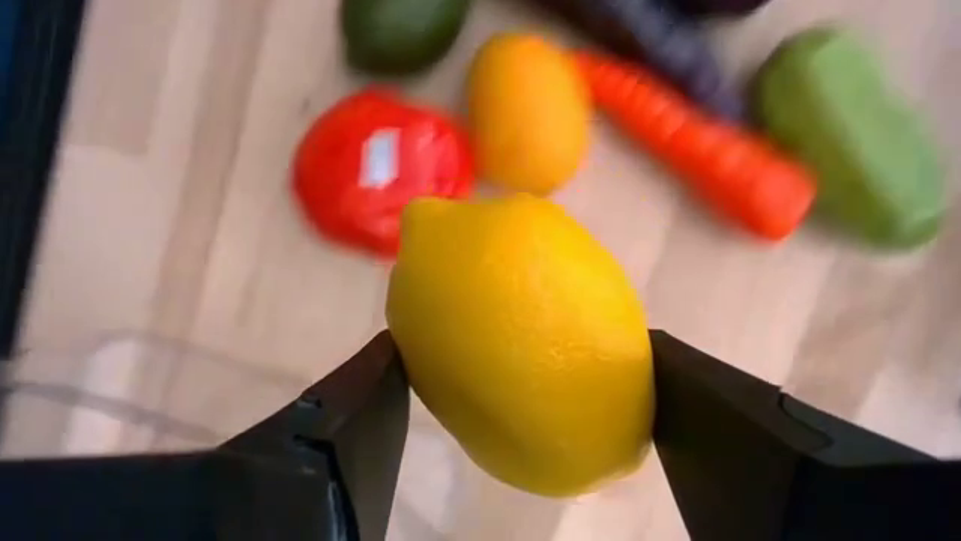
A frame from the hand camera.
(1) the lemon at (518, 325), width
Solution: The lemon at (518, 325): about 4.6 cm.
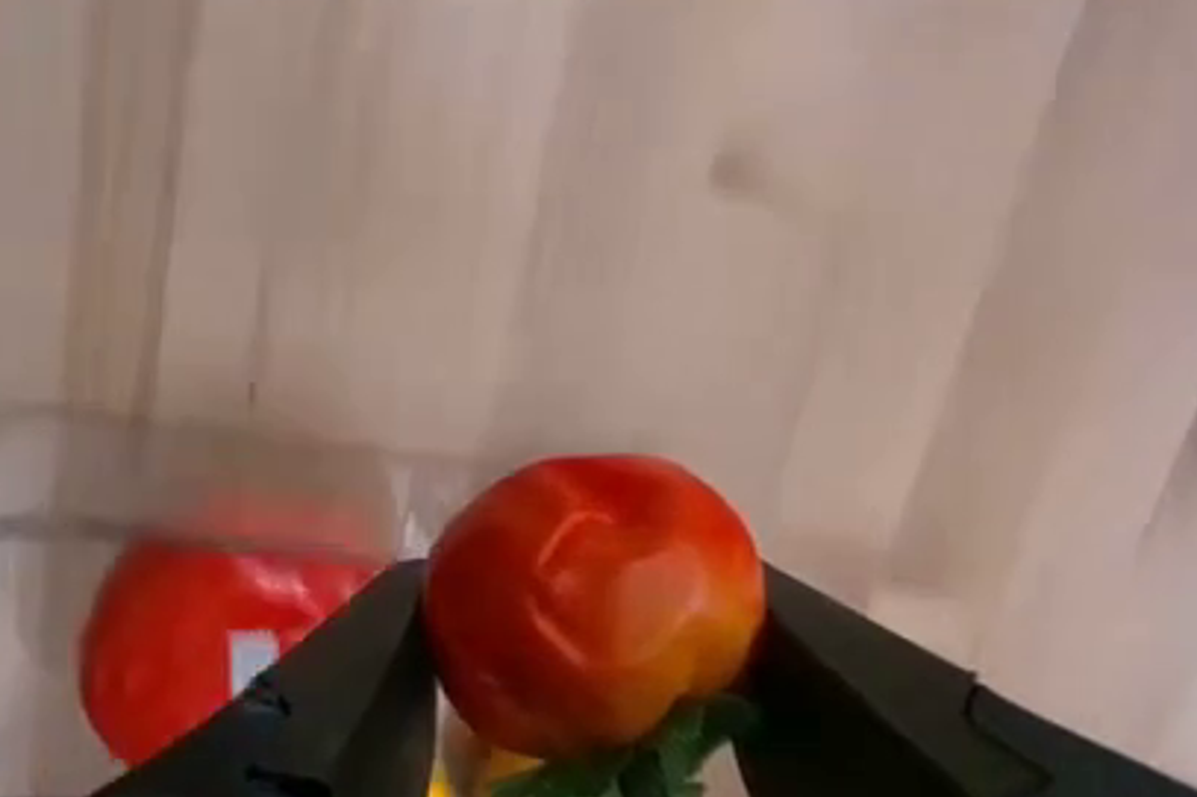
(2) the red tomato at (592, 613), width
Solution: The red tomato at (592, 613): about 3.2 cm.
